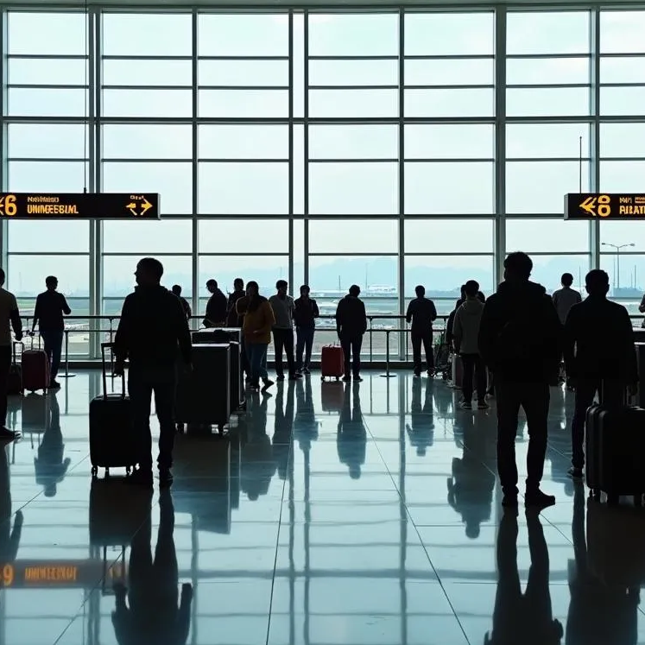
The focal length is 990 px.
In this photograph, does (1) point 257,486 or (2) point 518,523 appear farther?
(1) point 257,486

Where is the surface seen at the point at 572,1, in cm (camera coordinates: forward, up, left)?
(2192, 718, -560)

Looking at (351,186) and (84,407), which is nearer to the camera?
(84,407)

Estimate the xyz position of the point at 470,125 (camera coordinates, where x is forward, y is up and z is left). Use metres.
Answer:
(22.49, 4.49, -3.37)

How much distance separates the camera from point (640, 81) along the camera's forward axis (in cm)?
2211

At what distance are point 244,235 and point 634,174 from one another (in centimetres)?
888

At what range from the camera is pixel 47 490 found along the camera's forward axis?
7.69 m

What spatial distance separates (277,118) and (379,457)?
1436 centimetres

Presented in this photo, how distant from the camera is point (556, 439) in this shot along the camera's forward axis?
10710mm

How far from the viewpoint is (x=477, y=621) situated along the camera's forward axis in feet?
14.9

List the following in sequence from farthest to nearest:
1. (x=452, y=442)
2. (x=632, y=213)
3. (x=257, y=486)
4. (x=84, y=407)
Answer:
1. (x=632, y=213)
2. (x=84, y=407)
3. (x=452, y=442)
4. (x=257, y=486)

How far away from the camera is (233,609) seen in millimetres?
4700

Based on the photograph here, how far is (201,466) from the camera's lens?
8822mm

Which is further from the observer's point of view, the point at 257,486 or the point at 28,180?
the point at 28,180

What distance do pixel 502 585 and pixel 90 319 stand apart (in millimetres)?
17983

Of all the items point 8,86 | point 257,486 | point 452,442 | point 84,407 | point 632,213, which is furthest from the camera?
point 8,86

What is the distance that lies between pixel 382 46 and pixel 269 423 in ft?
42.4

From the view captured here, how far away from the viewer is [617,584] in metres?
5.13

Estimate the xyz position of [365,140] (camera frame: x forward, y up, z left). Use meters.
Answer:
(22.55, 4.17, -0.99)

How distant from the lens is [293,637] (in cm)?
432

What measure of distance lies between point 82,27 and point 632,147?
1269cm

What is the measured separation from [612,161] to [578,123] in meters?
1.16

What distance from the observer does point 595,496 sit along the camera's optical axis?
737cm
